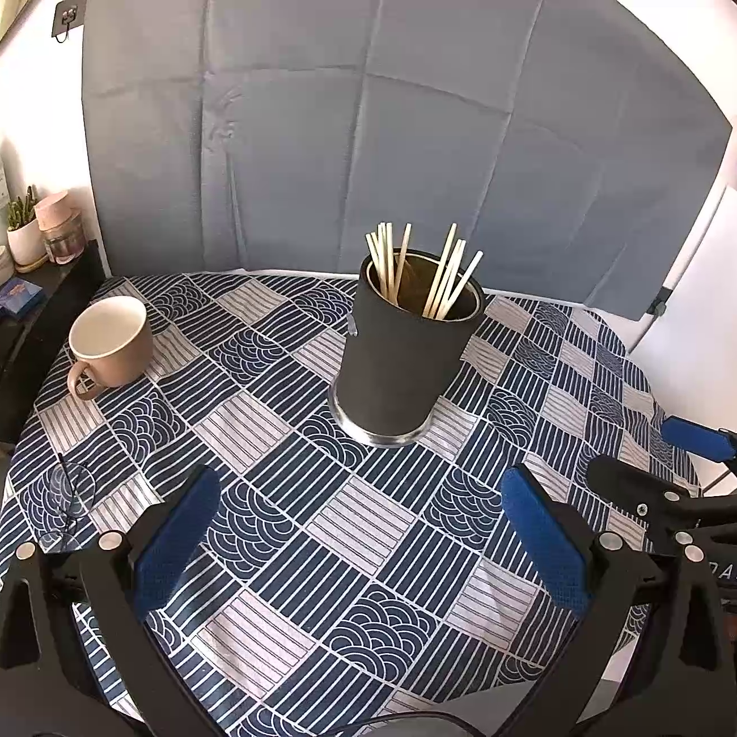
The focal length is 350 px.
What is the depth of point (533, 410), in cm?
42.6
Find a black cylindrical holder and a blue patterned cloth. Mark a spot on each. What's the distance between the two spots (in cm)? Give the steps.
Black cylindrical holder: at (401, 358), depth ≈ 27.3 cm
Blue patterned cloth: at (338, 545), depth ≈ 27.7 cm
Offset in the image plane ≈ 17.0 cm
Depth offset = 27.7 - 27.3 = 0.4 cm
Straight-line distance = sqrt(offset in the image plane^2 + depth offset^2) = sqrt(17.0^2 + 0.4^2) = 17.0 cm
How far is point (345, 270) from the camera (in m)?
0.537
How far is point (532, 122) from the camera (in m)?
0.354
